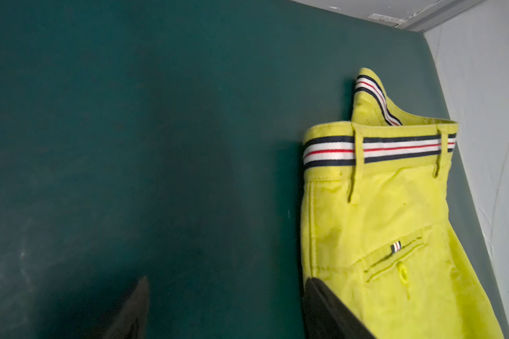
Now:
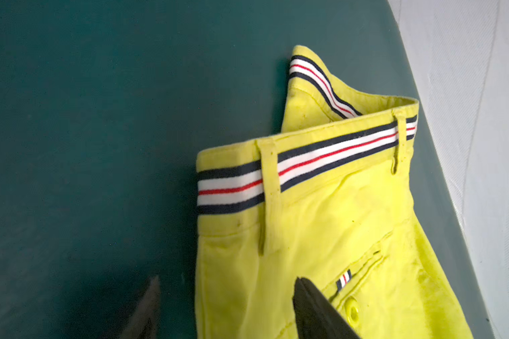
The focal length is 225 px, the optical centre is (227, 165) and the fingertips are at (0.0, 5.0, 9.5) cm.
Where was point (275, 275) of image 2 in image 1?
[355, 221]
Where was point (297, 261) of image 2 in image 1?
[366, 219]
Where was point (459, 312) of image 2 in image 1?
[489, 307]
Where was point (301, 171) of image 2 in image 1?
[374, 154]
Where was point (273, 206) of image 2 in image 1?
[359, 170]
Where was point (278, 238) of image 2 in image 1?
[358, 195]
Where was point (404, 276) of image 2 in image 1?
[439, 269]
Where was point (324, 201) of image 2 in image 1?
[385, 182]
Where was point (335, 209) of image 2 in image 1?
[392, 190]
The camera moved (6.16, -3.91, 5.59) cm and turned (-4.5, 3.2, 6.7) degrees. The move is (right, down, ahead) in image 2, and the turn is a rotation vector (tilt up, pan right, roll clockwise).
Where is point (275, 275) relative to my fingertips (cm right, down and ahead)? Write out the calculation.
In image 1: (355, 221)
Lens distortion: small
With the camera's turn undone = (355, 221) rotated by (4.5, -3.2, -6.7) degrees = (342, 187)
Disparity in y = 187 − 275 = -88 px
Pixels from centre = 187 − 165 = 22 px
Depth = (focal length × move down − pixels from centre × move ahead) / disparity = (225 × (-3.91) − 22 × 5.59) / (-88) = (-879.75 − 122.98) / (-88) = -1002.73 / (-88) = 11.4 cm
Right of the camera ≈ 2.4 cm
Down from the camera ≈ 5.2 cm
From the fingertips = (right, down, depth) − fingertips = (2.4, 5.2, 11.4) − (0.0, 5.0, 9.5) = (2.4, 0.2, 1.9) cm
Between the fingers? no
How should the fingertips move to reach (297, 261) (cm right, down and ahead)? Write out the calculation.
In image 1: (366, 219)
Lens distortion: small
With the camera's turn undone = (366, 219) rotated by (4.5, -3.2, -6.7) degrees = (352, 184)
Disparity in y = 184 − 261 = -77 px
Pixels from centre = 184 − 165 = 19 px
Depth = (focal length × move down − pixels from centre × move ahead) / disparity = (225 × (-3.91) − 19 × 5.59) / (-77) = (-879.75 − 106.21) / (-77) = -985.96 / (-77) = 12.8 cm
Right of the camera ≈ 4.0 cm
Down from the camera ≈ 5.1 cm
From the fingertips = (right, down, depth) − fingertips = (4.0, 5.1, 12.8) − (0.0, 5.0, 9.5) = (4.0, 0.1, 3.3) cm
Between the fingers? no
